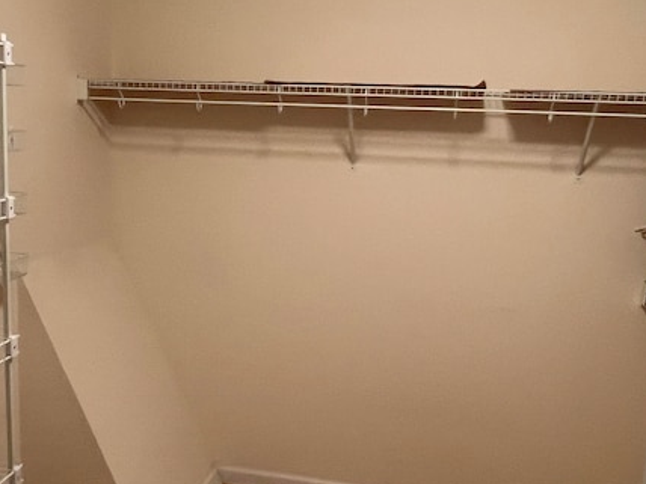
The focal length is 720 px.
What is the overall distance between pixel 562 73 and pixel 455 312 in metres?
0.92

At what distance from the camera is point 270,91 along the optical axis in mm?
2460

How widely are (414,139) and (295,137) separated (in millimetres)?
436

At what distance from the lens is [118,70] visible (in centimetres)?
271

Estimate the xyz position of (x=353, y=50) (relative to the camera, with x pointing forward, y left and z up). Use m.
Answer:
(2.57, -0.11, 0.69)

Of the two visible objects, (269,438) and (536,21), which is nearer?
(536,21)

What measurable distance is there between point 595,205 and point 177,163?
1523 millimetres

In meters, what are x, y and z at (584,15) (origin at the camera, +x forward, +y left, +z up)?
(2.42, -0.87, 0.75)

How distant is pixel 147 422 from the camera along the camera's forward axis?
2.58 m

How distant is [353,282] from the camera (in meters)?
2.71

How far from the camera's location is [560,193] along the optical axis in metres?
2.53

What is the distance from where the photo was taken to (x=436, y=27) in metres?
2.51

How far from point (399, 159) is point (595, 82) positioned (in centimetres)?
70

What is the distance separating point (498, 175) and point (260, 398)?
1.26 m

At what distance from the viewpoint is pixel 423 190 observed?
2605 mm

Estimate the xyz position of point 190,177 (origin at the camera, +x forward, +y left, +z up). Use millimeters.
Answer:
(2734, 511, 251)

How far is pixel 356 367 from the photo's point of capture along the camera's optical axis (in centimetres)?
277

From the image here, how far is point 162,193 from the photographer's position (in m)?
2.76

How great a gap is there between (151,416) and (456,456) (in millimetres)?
1161
